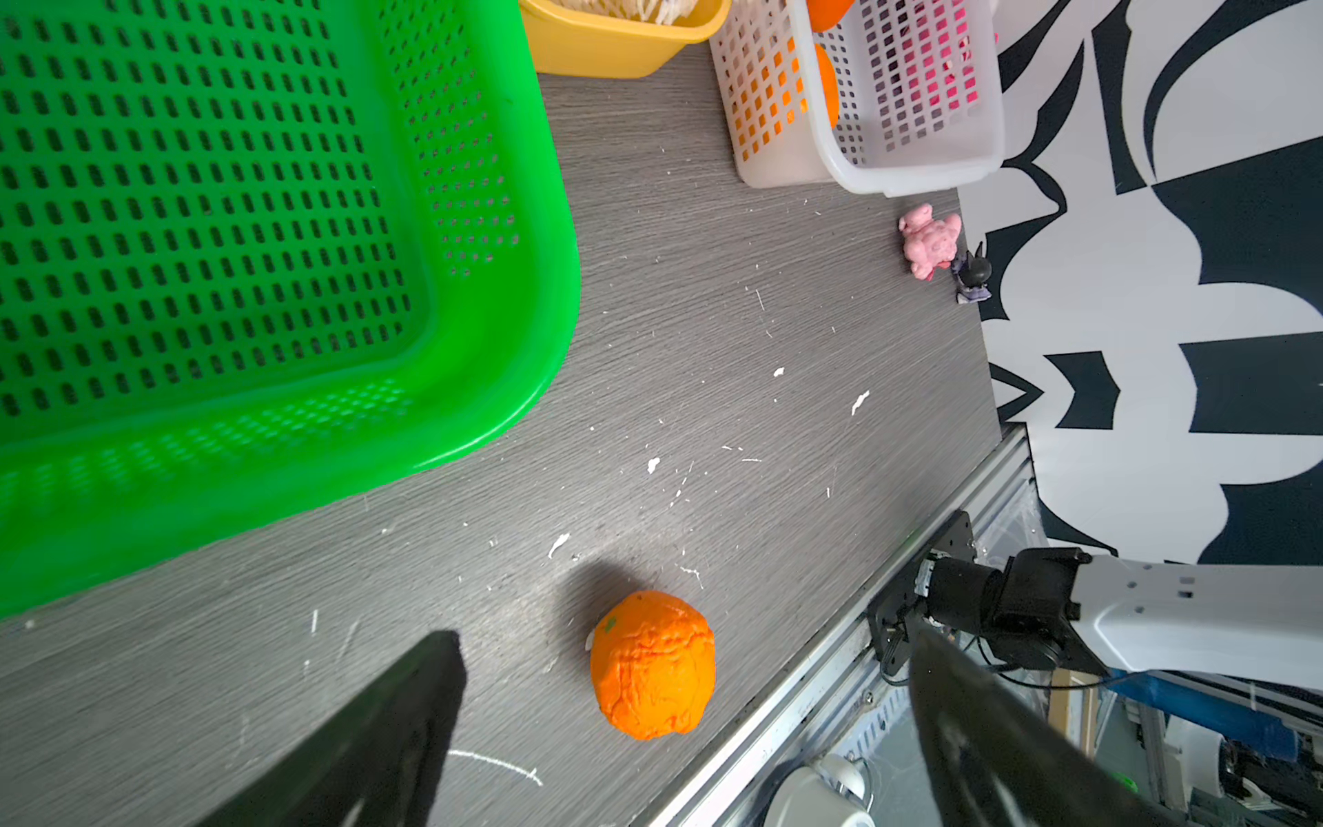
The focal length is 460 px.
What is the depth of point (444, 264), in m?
0.221
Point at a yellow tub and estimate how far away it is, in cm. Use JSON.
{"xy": [581, 44], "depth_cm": 24.2}
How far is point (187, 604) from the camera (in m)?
0.182
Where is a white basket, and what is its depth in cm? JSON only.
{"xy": [916, 136], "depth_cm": 43.2}
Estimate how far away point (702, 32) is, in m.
0.255
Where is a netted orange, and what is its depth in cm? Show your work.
Pixel: (654, 644)
Edge pixels: (590, 665), (714, 665)
Apparent size = 714 - 590 = 124 px
Physical size ~ 6.6 cm
Distance = focal length * physical size / apparent size = 460 * 6.6 / 124 = 24.5 cm
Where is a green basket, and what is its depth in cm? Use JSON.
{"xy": [291, 256], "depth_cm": 19.9}
